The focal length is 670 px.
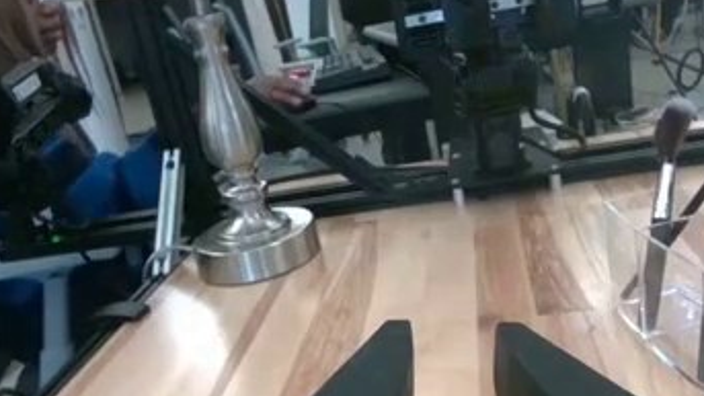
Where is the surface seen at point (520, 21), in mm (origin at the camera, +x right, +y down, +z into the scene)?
(136, -141, 533)

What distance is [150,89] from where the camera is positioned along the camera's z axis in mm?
767

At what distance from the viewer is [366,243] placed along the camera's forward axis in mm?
678

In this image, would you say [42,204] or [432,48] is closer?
[432,48]

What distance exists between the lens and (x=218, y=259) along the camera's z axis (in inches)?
25.39

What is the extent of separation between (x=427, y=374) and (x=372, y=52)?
1086mm

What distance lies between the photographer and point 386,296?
55.3 cm

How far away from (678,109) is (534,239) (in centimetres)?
20.9

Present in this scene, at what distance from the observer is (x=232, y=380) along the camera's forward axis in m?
0.472

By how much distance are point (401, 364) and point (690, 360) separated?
0.354 metres

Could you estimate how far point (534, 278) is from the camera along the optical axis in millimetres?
527

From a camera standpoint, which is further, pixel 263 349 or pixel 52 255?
pixel 52 255

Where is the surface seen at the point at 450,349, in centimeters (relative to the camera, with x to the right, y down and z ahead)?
(6.8, 10.4, 45.1)

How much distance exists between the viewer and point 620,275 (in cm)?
49.8

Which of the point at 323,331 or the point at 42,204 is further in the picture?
the point at 42,204

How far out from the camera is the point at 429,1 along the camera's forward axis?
565 mm

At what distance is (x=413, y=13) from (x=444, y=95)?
0.561 ft

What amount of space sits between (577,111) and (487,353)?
1.548ft

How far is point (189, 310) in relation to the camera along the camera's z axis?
0.603 meters

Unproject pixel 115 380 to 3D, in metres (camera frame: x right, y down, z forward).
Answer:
(-0.178, 0.139, 0.508)

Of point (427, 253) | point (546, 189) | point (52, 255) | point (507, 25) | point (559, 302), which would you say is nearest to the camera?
point (559, 302)

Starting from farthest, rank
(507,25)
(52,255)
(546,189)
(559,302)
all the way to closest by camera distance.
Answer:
1. (52,255)
2. (546,189)
3. (507,25)
4. (559,302)

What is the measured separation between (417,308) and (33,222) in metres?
0.556
